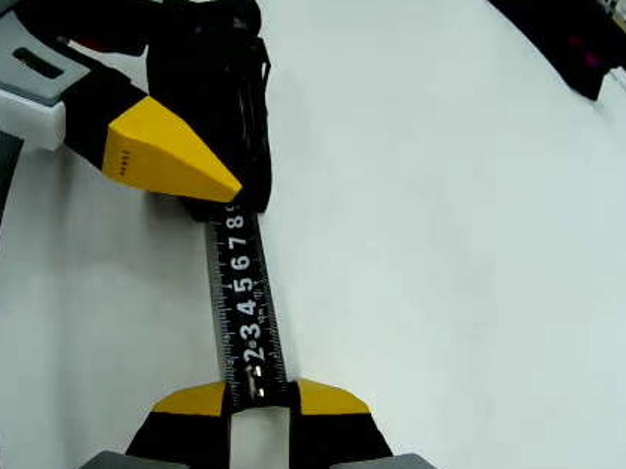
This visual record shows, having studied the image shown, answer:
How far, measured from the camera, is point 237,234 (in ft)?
0.421

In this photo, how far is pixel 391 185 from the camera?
176mm

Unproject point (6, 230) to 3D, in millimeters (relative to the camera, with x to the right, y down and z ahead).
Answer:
(-203, -1, 139)

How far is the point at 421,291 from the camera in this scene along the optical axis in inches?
6.03

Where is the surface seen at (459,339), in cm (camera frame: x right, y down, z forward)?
(7.7, 5.3, 14.5)

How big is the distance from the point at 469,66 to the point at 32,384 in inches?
15.88

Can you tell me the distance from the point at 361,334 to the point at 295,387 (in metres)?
0.049

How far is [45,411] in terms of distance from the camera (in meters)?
0.103

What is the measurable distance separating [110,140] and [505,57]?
373 millimetres

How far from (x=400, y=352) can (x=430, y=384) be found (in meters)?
0.024

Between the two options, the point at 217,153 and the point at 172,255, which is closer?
the point at 217,153

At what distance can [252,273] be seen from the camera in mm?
121

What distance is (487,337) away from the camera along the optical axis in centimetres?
14.7

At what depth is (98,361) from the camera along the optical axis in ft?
0.395

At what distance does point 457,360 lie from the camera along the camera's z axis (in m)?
0.141

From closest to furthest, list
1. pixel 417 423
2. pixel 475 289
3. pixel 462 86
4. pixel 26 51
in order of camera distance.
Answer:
pixel 26 51 → pixel 417 423 → pixel 475 289 → pixel 462 86

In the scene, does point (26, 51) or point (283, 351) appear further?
point (283, 351)

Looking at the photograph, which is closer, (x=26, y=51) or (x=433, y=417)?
(x=26, y=51)

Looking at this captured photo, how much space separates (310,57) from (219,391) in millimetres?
225

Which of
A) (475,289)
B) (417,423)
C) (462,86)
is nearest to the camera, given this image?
(417,423)

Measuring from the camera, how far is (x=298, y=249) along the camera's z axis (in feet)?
0.509

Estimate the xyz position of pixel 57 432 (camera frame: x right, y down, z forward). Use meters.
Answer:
(-0.125, 0.107, 0.100)

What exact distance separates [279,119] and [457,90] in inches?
5.94
